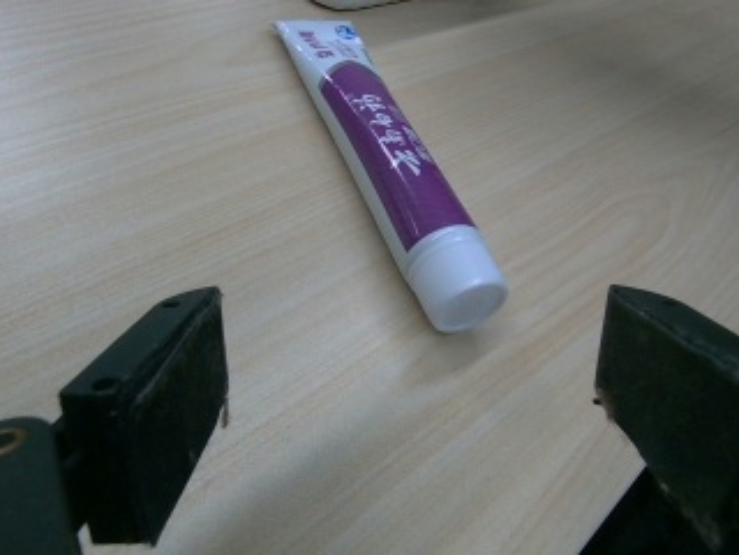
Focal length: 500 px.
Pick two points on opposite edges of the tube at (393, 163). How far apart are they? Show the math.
True size ≈ 2.8 cm
Edge pixels: (359, 183), (423, 147)
Apparent size = sqrt((423 - 359)^2 + (183 - 147)^2) = 73 px
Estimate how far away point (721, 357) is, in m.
0.069
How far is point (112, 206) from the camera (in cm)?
17.8
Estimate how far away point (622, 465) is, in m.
0.157
